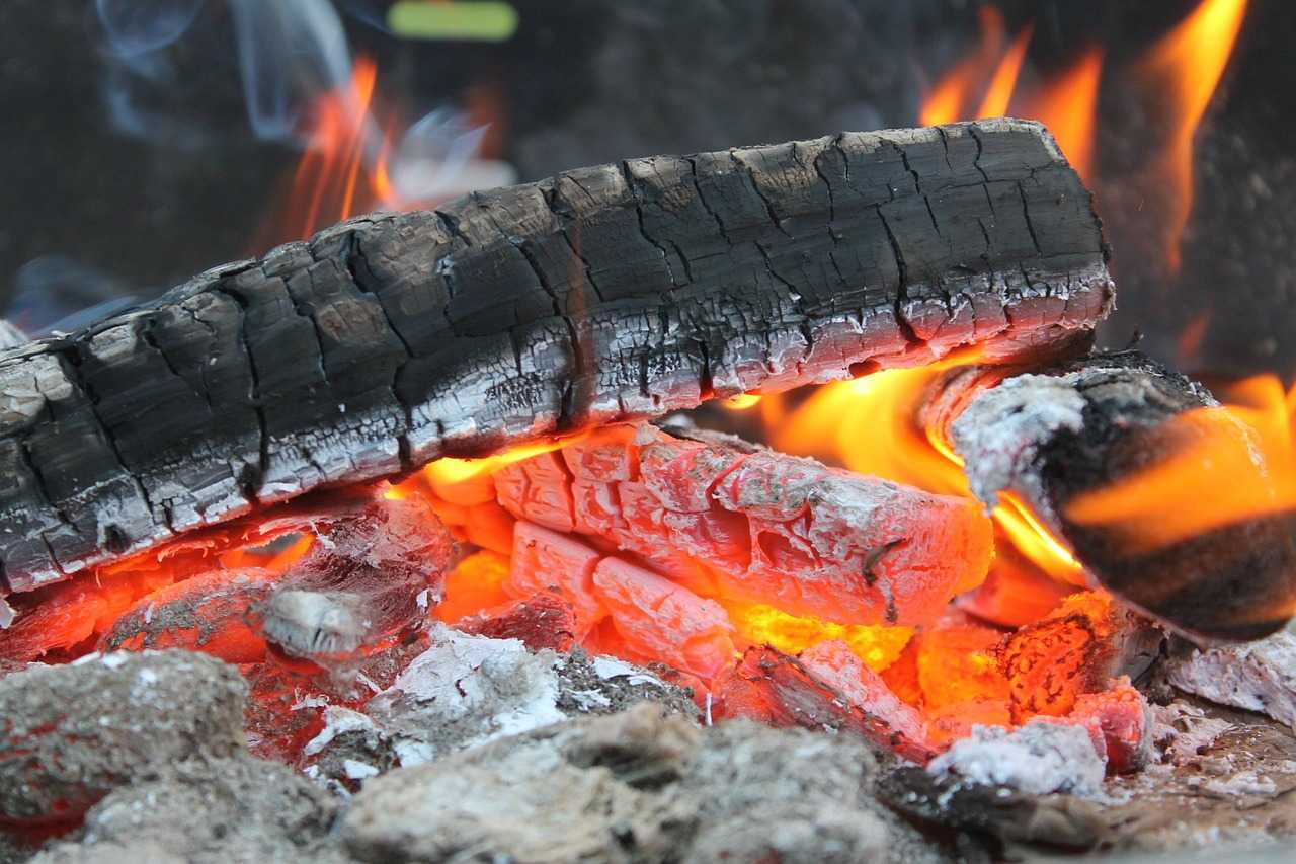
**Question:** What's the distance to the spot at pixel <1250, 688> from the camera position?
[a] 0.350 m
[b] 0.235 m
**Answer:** a

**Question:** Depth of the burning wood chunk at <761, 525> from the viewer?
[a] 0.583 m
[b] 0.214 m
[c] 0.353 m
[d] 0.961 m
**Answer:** c

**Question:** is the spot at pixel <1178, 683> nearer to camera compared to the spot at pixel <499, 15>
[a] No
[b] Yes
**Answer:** b

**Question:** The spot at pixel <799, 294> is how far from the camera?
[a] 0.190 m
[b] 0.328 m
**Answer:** b

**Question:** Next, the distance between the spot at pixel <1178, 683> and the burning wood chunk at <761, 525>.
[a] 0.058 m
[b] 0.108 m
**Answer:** b

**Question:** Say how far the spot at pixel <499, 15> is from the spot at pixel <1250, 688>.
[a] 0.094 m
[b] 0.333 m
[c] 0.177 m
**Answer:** b

